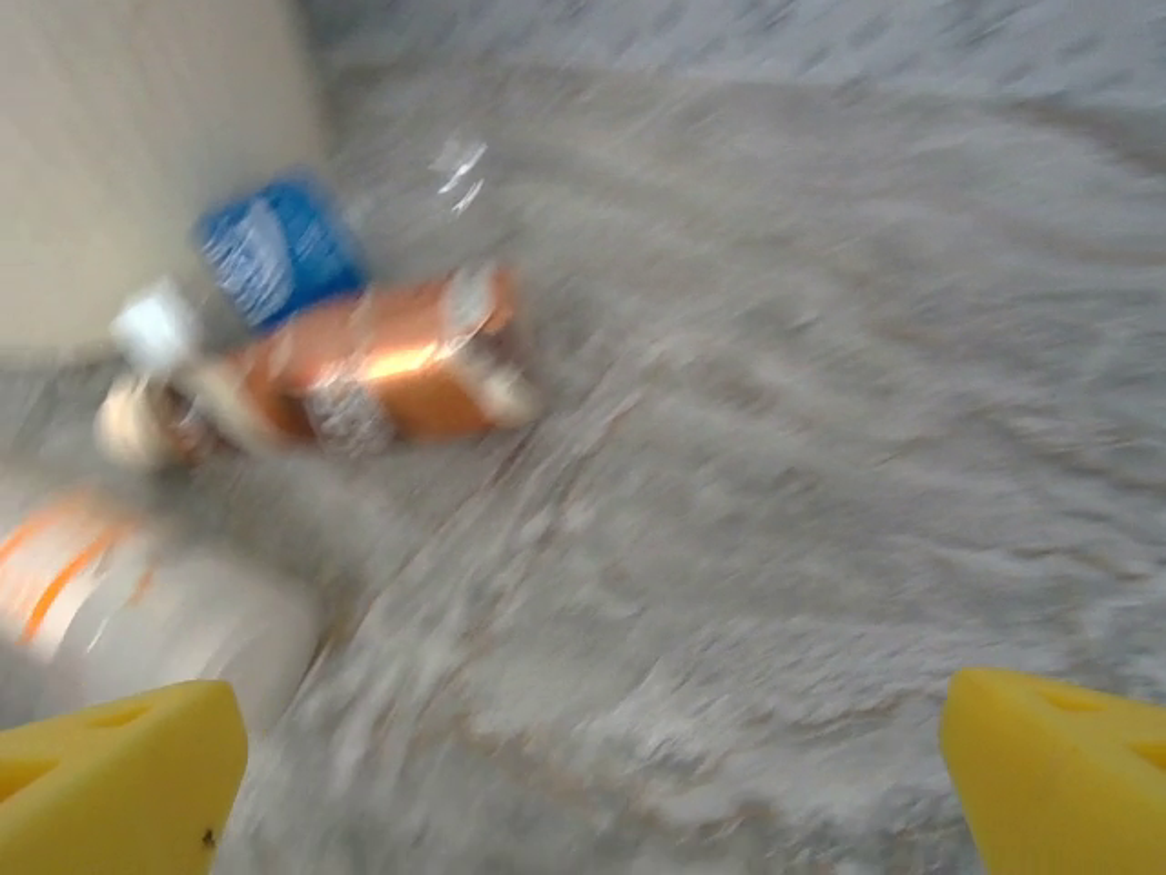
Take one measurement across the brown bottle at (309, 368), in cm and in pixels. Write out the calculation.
Actual size ~ 5.0 cm
Endpoints: (300, 317), (324, 451)
Size in pixels = sqrt((324 - 300)**2 + (451 - 317)**2) = 136 px
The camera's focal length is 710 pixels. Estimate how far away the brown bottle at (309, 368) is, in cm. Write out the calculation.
Depth = focal length * actual size / size in pixels = 710 * 5.0 / 136 = 26.1 cm
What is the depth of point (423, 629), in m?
0.250
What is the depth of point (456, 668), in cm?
24.2
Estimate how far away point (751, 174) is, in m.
0.370
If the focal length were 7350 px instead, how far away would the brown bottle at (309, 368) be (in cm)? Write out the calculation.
Depth = focal length * actual size / size in pixels = 7350 * 5.0 / 136 = 270.2 cm
